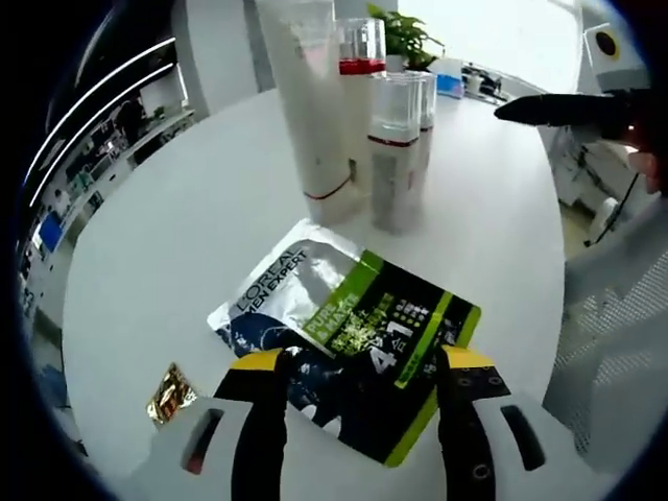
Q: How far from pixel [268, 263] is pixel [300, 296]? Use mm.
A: Around 43 mm.
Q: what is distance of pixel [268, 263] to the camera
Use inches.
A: Around 6.5 in.
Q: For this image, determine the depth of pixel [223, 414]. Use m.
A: Around 0.049 m.
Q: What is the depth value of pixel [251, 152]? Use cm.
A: Around 30.3 cm.
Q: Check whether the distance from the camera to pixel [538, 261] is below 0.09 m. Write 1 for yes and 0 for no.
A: 0
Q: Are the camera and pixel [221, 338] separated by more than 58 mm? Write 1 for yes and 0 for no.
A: 1
